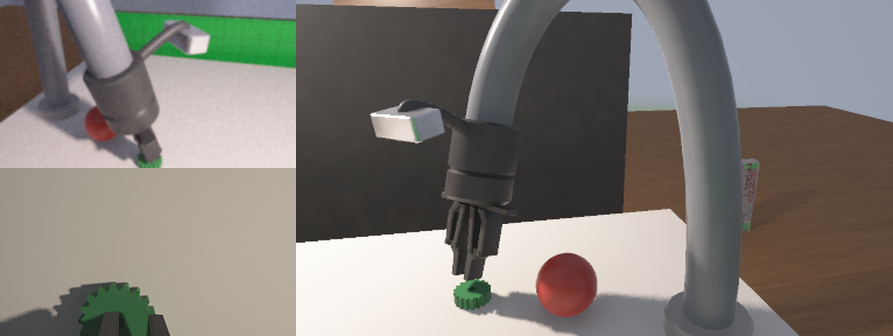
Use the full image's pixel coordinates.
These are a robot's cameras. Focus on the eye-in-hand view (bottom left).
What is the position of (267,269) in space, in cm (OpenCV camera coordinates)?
(6.3, 1.0, 19.8)

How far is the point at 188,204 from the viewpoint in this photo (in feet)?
0.64

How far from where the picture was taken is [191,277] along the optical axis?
19.7cm

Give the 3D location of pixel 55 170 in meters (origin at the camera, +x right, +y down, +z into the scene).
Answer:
(-0.051, -0.044, 0.194)

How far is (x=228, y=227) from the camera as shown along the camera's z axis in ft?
0.65

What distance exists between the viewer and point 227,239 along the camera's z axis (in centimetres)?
19.7

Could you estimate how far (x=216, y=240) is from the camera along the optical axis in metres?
0.20

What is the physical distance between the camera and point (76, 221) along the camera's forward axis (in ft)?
0.64

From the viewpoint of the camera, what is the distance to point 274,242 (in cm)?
19.8

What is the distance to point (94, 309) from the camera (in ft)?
0.60

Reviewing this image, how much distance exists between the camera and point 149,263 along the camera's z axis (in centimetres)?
19.7
